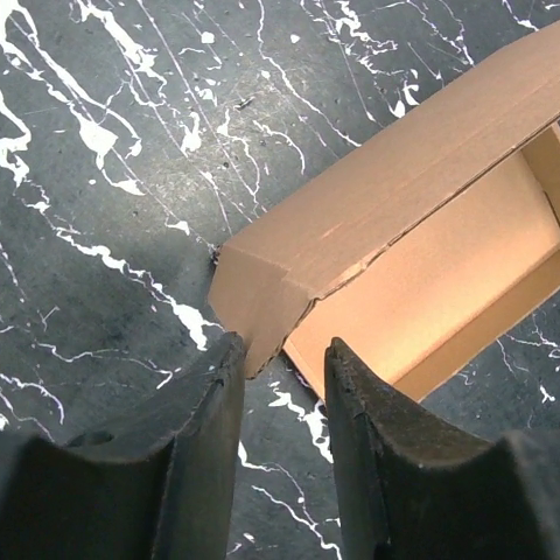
the cardboard at (421, 245) forward distance from tips along the gripper's pointing direction (millimeters):
132
gripper lateral delta to the cardboard at (421, 245) (millimeters):
right 82
